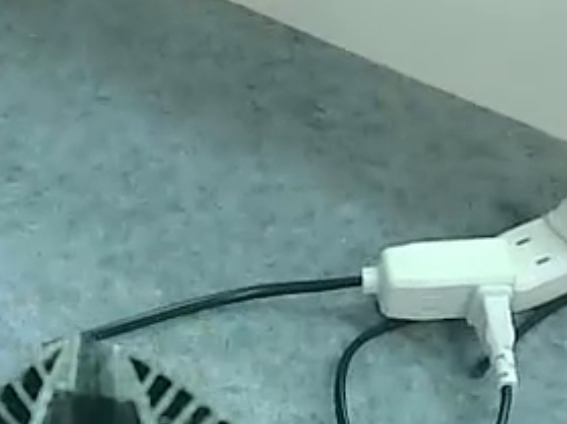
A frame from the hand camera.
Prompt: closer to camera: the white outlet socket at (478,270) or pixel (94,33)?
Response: The white outlet socket at (478,270)

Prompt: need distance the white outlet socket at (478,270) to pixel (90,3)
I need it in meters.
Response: Around 0.272 m

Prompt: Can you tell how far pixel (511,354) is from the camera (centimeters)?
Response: Around 34.4 cm

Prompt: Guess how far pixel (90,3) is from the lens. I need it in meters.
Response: Around 0.504 m

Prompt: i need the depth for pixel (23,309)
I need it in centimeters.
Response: Around 34.8 cm

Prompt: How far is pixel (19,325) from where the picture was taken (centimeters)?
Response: Around 34.2 cm

